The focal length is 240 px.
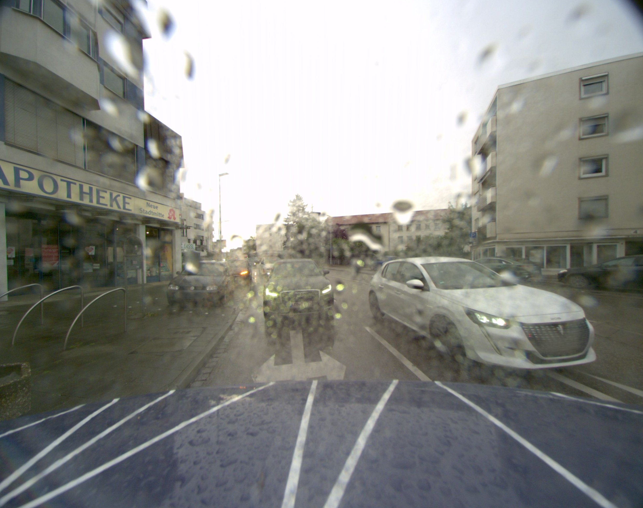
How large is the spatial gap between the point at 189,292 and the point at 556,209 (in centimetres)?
2368

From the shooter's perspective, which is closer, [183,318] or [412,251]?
[183,318]

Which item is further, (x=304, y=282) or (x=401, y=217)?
(x=401, y=217)

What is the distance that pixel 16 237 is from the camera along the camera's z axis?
8.36 m

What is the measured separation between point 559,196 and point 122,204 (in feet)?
88.4

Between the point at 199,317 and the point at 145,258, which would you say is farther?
the point at 145,258

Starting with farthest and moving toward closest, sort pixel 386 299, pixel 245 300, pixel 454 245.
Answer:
pixel 454 245, pixel 245 300, pixel 386 299

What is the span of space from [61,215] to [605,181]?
3011 cm

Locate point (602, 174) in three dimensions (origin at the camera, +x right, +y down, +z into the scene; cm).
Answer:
(1892, -535, 1676)

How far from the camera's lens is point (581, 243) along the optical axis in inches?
673

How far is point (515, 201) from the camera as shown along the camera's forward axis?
18.5 metres

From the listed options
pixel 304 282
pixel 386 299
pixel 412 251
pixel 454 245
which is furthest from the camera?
pixel 412 251

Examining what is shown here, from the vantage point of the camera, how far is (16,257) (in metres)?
8.31

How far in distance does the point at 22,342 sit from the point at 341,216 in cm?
6151

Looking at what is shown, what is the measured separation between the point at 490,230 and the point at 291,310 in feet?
67.3

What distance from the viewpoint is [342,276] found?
720 inches

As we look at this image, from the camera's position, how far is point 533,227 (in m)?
18.1

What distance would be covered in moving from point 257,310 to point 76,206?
8213 millimetres

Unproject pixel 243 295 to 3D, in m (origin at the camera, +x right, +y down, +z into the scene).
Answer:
(-3.55, 1.87, 10.64)

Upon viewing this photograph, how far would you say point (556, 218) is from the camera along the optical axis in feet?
57.7

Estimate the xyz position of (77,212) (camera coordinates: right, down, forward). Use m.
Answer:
(-8.79, -1.48, 8.40)

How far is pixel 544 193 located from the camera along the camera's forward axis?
1786 centimetres

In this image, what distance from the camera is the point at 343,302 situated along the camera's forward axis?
8.41 meters
